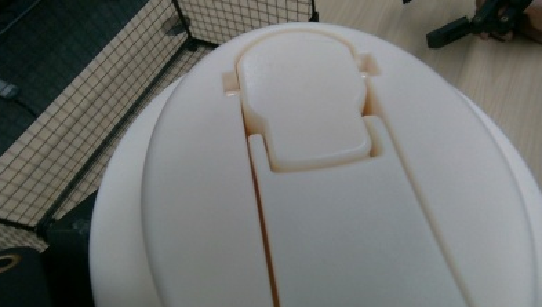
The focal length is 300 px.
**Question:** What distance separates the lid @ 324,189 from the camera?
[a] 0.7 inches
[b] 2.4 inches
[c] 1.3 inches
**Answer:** b

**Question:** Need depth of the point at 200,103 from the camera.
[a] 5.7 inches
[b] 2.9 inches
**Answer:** b

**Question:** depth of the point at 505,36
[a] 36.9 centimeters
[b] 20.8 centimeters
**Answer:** a

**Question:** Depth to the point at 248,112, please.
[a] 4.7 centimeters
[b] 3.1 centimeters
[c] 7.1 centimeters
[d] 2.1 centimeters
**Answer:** c

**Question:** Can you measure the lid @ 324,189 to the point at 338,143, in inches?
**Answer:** 0.4 inches

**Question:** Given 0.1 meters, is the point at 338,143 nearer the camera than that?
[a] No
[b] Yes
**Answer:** b

